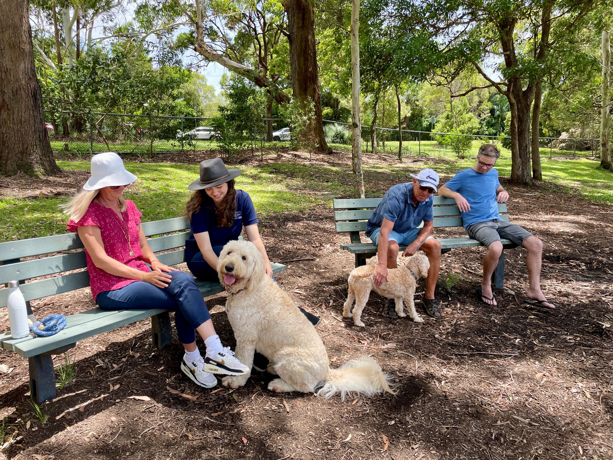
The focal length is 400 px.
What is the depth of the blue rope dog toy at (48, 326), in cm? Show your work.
Endpoints: (34, 332), (66, 317)
True size ≈ 22.6 cm
Apparent size = √((66 − 34)² + (332 − 317)²) = 35 px
Depth = focal length × true size / apparent size = 400 × 22.6 / 35 = 258.3 cm
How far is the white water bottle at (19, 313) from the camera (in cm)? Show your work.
Endpoints: (12, 280), (20, 338)
True size ≈ 36.5 cm
Apparent size = √((20 − 12)² + (338 − 280)²) = 59 px
Depth = focal length × true size / apparent size = 400 × 36.5 / 59 = 247.5 cm
